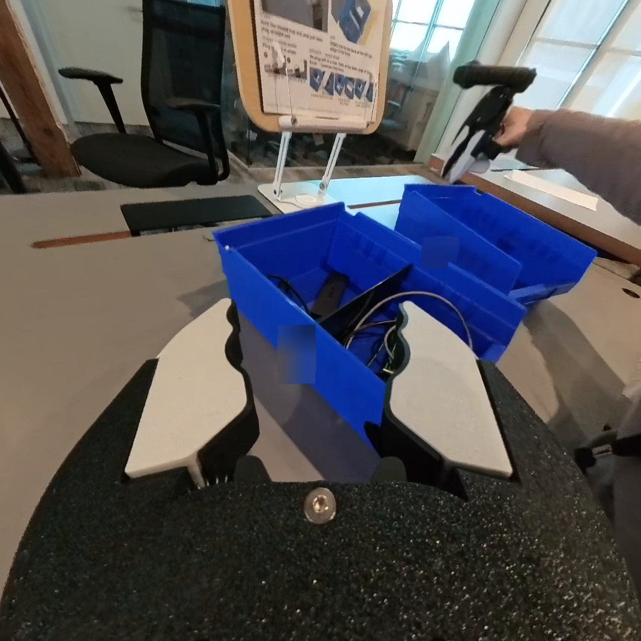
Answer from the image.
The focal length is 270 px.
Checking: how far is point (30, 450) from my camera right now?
Depth: 20.9cm.
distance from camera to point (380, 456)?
That's 25.3cm.
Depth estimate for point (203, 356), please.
I'd estimate 8.7cm.
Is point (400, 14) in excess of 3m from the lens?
Yes.
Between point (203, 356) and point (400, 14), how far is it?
607.0cm
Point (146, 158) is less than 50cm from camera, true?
No.
